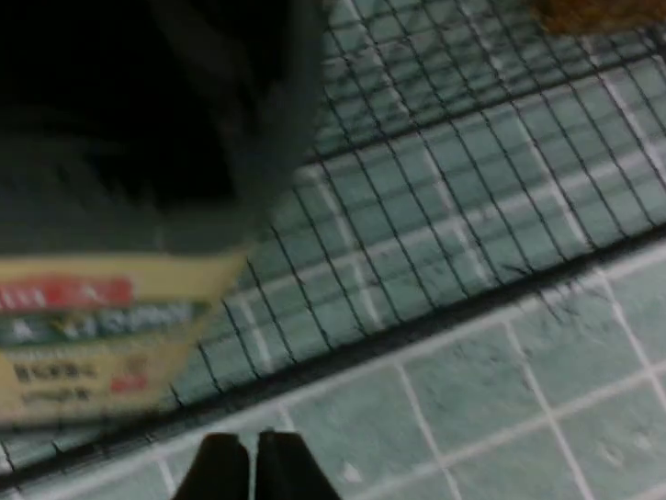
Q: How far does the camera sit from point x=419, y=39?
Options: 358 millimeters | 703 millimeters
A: 358 millimeters
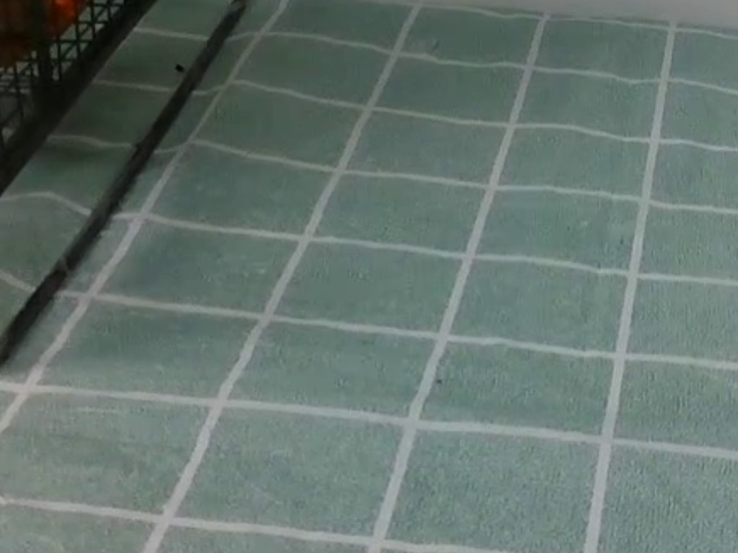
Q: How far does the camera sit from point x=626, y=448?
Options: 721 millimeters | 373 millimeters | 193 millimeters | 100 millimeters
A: 373 millimeters
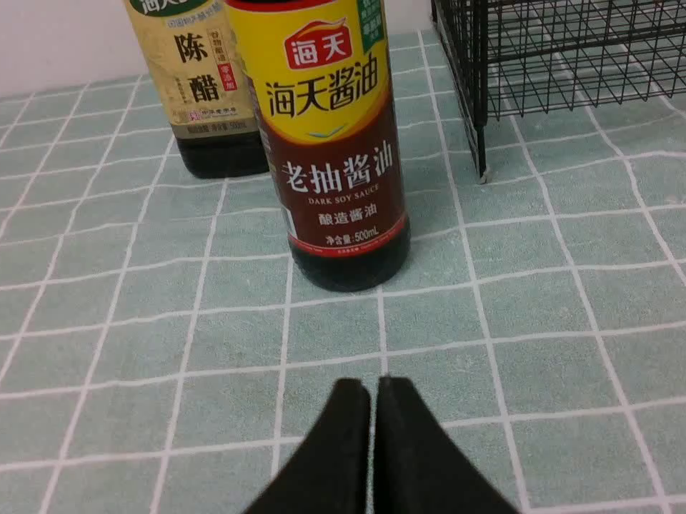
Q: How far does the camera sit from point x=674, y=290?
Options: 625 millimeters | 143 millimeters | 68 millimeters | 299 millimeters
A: 299 millimeters
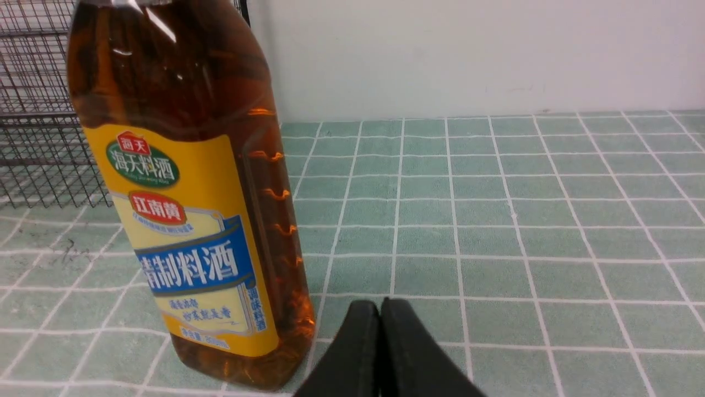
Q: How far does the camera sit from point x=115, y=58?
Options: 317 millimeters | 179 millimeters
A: 179 millimeters
